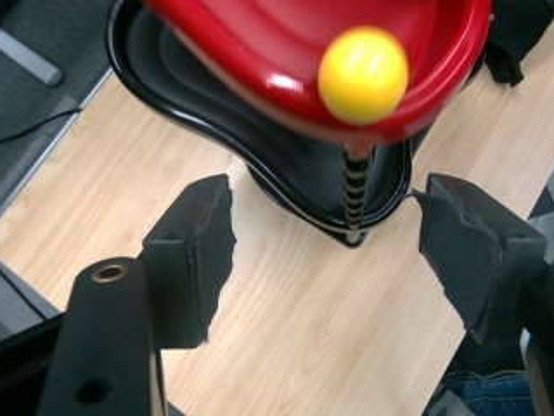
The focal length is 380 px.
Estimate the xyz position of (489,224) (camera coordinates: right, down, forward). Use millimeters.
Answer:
(45, 3, 76)

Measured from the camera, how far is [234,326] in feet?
1.500

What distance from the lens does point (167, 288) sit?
7.9cm

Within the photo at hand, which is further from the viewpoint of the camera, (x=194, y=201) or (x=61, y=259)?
(x=61, y=259)

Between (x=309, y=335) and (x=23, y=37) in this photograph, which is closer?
(x=309, y=335)

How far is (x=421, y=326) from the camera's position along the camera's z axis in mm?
416

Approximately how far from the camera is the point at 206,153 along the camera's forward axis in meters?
0.518

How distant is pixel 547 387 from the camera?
0.208 feet

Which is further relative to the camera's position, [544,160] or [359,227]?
[544,160]

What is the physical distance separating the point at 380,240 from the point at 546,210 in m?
0.242

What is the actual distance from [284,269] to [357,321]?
105 millimetres

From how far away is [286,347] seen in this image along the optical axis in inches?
17.31

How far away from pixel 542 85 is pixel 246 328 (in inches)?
18.85

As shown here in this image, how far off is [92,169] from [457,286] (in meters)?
0.553

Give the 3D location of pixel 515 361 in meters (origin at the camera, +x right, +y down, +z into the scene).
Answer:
(0.296, 0.191, 0.445)

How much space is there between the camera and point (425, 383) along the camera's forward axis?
40.1 centimetres

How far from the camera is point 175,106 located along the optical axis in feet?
0.906
